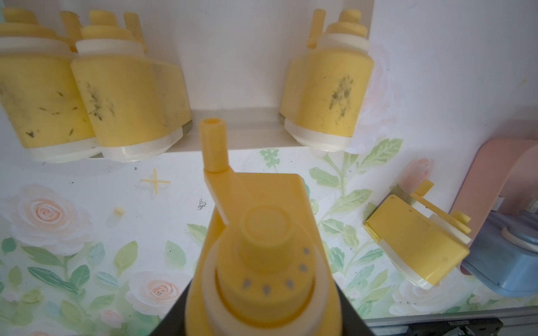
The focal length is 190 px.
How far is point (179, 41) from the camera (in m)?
0.180
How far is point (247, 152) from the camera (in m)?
0.225
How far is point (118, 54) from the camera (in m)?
0.115
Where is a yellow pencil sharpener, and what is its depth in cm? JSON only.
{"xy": [423, 243], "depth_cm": 20.3}
